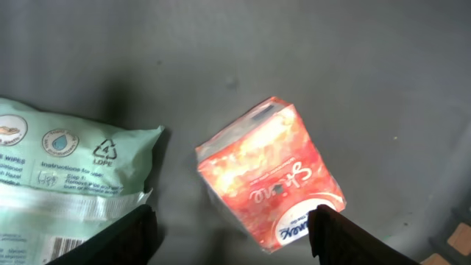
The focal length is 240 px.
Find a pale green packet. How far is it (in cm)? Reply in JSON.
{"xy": [68, 154], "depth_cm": 9.8}
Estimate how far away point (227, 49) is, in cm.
11.8
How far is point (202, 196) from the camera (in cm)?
14.3
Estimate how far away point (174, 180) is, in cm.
13.7
